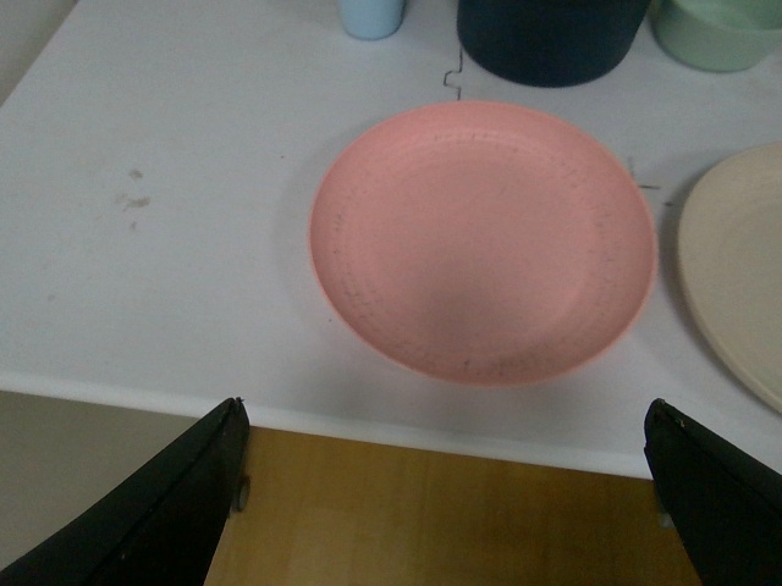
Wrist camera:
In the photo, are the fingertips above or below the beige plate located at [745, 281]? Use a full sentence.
In the photo, the fingertips are below the beige plate located at [745, 281].

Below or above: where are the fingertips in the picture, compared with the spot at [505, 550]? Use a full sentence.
In the picture, the fingertips are above the spot at [505, 550].

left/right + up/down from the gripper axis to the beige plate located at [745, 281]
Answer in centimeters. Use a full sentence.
The alignment correction needed for the beige plate located at [745, 281] in the gripper's frame is 22.4 centimeters right and 7.8 centimeters down.

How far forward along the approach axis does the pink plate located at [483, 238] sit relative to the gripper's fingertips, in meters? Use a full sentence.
Only counting the approach direction, the pink plate located at [483, 238] is forward of the fingertip plane by 0.244 meters.

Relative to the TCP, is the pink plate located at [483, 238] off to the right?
Yes

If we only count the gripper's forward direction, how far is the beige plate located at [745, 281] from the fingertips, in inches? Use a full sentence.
The gripper's remaining advance to be level with the beige plate located at [745, 281] is 8.0 inches.

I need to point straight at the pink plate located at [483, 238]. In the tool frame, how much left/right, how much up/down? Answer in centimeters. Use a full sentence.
To center the pink plate located at [483, 238] on the tool axis, the gripper moves 5.7 centimeters right and 6.6 centimeters down.

